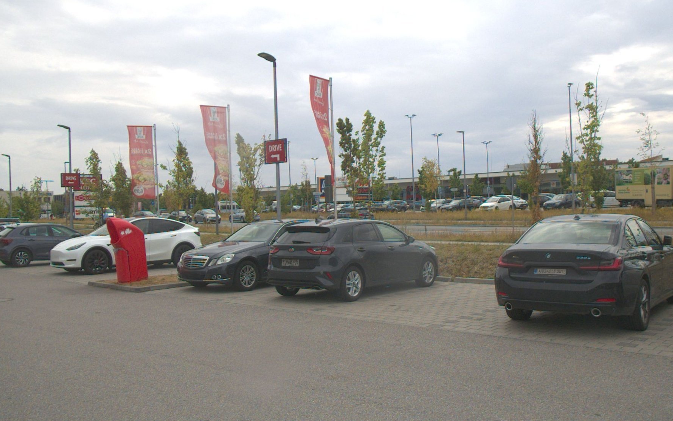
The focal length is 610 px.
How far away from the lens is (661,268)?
843cm

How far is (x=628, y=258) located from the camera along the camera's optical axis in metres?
7.34

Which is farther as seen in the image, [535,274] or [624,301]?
[535,274]

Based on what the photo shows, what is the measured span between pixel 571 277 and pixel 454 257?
47.3ft

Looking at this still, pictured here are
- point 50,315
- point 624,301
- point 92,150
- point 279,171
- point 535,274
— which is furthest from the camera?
point 92,150

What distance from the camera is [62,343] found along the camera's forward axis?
8.01m

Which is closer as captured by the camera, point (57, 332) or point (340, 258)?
point (57, 332)

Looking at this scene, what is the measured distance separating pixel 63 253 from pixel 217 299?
8458 millimetres

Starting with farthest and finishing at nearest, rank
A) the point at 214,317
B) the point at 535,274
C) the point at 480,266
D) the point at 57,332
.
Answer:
the point at 480,266, the point at 214,317, the point at 57,332, the point at 535,274

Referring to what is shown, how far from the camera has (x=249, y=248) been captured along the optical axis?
13.4m

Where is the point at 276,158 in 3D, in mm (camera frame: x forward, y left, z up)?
(17952, 1753, 1435)

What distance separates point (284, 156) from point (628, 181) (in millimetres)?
44016

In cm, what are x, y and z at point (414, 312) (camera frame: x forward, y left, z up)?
(982, -125, -155)

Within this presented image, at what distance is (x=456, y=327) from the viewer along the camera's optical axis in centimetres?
837

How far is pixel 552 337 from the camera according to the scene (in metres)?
7.65

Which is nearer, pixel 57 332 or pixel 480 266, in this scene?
pixel 57 332

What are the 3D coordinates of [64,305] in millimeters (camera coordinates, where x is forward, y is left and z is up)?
(11701, 5140, -1723)

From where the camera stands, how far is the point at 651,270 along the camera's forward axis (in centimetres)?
743

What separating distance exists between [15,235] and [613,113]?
772 inches

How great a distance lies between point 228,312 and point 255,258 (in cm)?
303

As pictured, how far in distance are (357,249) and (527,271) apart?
402 centimetres

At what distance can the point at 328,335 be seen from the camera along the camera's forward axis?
26.5 feet

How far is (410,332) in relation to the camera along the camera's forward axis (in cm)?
811
